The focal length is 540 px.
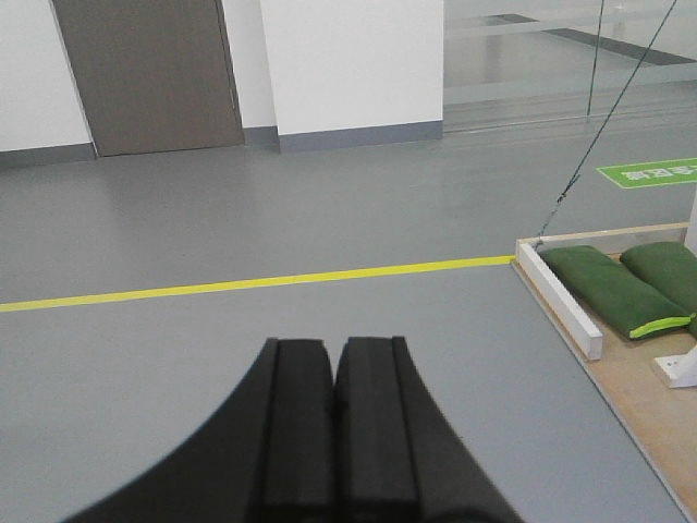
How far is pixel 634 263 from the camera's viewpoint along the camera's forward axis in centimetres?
164.3

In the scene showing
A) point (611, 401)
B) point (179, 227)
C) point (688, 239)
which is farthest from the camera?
point (179, 227)

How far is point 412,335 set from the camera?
1.506 m

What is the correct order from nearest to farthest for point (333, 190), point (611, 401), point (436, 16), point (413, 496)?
point (413, 496) < point (611, 401) < point (333, 190) < point (436, 16)

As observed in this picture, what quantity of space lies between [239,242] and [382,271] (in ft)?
2.083

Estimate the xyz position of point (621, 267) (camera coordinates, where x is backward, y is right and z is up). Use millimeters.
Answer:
(-1581, 834, -92)

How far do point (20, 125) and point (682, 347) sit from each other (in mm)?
3448

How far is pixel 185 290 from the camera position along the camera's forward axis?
6.096 ft

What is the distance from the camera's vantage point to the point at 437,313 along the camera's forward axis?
5.276 feet

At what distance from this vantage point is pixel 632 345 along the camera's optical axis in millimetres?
1381

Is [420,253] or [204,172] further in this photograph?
[204,172]

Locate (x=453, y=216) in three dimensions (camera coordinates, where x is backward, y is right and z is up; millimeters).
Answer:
(-2190, 481, 81)

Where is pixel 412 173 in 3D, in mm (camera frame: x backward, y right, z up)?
(-2638, 377, 306)

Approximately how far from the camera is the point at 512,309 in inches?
62.69

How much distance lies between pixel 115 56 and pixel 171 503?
3.404 metres

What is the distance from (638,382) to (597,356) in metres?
0.105

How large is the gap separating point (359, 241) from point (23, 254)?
4.529ft

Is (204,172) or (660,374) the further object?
(204,172)

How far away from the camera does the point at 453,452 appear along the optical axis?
9.2 cm

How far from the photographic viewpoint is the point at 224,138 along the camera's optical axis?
330.9 cm

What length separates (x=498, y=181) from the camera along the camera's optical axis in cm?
246.5

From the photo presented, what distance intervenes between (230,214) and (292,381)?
234.8 centimetres

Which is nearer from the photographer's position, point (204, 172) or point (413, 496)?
point (413, 496)
